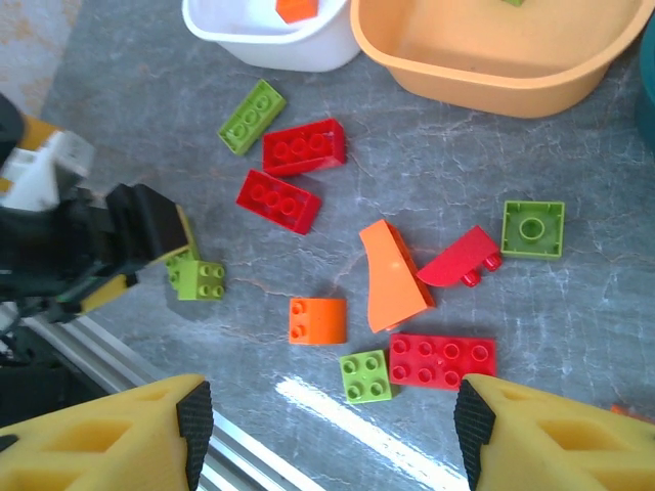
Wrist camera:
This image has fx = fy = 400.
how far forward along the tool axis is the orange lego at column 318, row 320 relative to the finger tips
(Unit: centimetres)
15.7
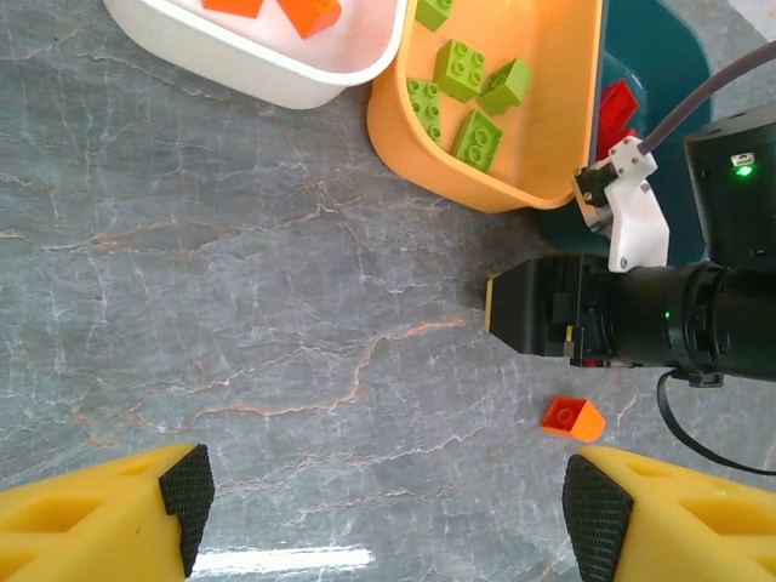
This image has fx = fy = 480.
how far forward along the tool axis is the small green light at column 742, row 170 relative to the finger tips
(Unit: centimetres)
12.3
